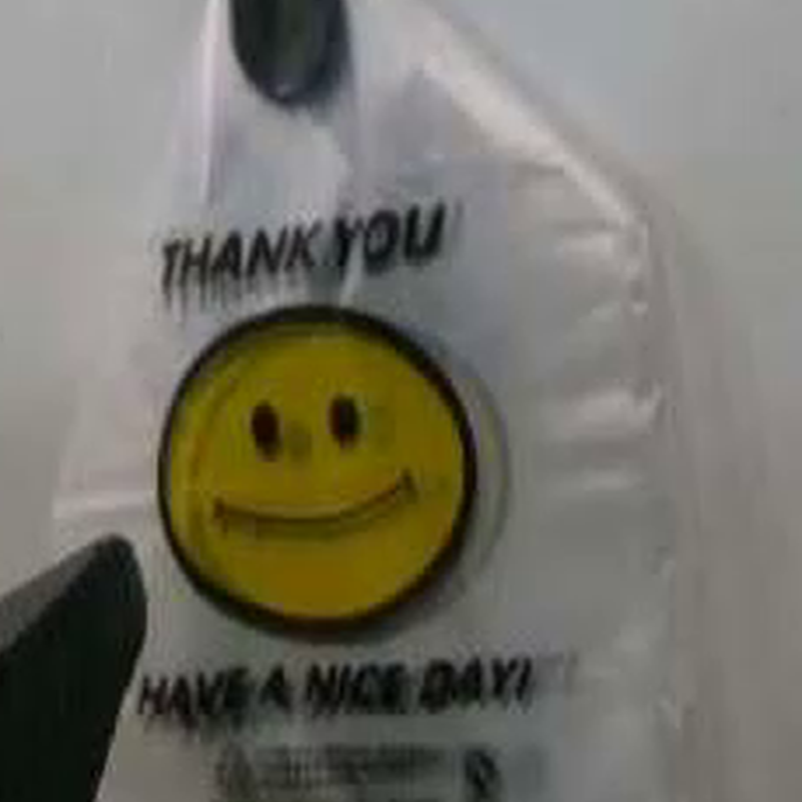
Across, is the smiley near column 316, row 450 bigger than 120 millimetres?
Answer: Yes.
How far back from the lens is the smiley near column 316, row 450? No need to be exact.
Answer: About 21 inches.
